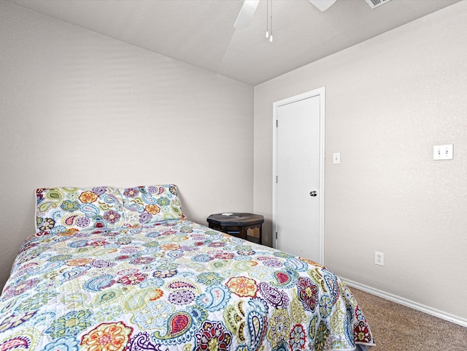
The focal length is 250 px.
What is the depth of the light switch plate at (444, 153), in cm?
188.7
